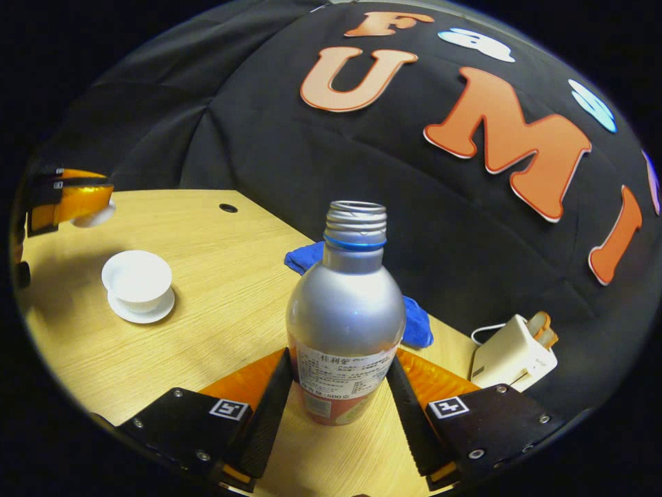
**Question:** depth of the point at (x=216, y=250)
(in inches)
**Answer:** 14.2 in

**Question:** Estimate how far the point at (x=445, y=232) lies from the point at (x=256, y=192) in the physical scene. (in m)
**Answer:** 0.524 m

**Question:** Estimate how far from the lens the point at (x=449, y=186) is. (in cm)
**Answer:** 36.7 cm

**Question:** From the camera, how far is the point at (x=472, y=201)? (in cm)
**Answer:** 35.1 cm

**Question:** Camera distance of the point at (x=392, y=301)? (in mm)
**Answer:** 93 mm

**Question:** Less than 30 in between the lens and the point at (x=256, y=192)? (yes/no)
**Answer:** Yes

